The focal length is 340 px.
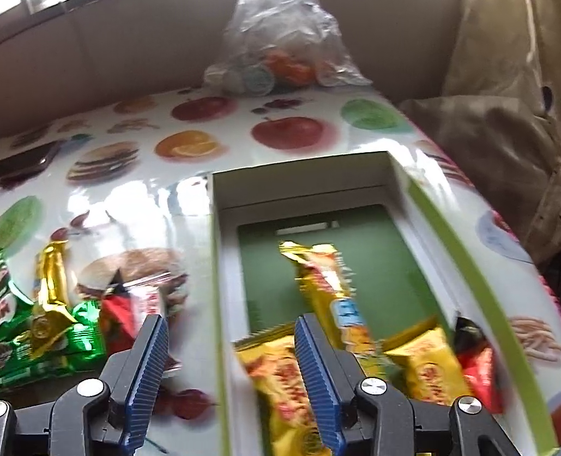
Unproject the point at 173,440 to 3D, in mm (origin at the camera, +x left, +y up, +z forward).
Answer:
(51, -109, 141)

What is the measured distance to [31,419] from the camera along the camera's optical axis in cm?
5.6

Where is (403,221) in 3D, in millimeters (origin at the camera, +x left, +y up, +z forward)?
(-95, 5, 247)

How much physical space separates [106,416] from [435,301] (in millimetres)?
191

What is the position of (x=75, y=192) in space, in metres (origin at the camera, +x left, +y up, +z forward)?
(0.218, 0.040, 0.311)

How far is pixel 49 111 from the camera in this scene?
20.05 inches

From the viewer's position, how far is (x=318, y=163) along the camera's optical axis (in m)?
0.26

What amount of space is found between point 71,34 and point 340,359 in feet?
2.14

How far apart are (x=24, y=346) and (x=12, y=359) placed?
0.01 metres

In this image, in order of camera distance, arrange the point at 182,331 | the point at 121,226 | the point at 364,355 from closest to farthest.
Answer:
the point at 364,355 → the point at 182,331 → the point at 121,226

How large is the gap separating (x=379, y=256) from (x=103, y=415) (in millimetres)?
196

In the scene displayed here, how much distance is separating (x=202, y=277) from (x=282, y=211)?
0.08 metres

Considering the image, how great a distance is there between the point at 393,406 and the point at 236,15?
0.47 meters

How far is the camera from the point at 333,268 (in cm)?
19.1

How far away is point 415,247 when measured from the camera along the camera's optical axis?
22.7 centimetres

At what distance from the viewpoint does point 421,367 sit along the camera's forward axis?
0.14 meters

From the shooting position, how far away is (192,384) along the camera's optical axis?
16.4cm

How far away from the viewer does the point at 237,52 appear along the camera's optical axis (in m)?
0.43

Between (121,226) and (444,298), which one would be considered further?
(121,226)

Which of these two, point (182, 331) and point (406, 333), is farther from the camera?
point (182, 331)

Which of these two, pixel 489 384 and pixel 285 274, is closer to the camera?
pixel 489 384

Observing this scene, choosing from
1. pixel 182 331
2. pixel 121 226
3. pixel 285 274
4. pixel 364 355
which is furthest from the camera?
pixel 121 226

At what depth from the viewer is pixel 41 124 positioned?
0.51 meters
